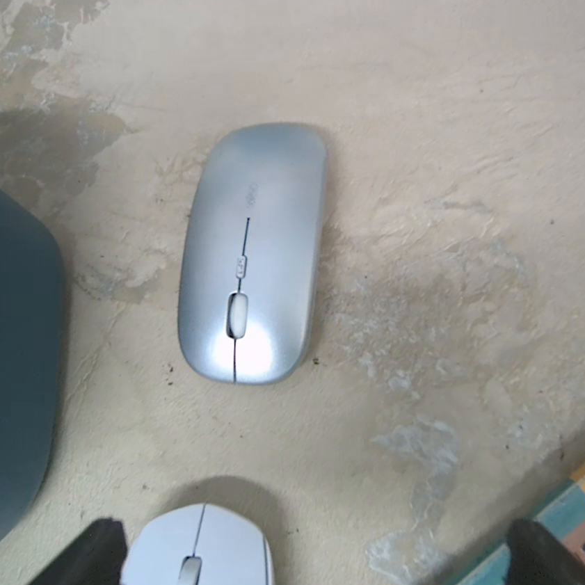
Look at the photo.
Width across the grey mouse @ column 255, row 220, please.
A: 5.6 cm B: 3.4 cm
A
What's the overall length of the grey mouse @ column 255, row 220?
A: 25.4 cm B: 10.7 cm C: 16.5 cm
B
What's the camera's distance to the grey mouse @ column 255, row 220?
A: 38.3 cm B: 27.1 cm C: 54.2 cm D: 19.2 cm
D
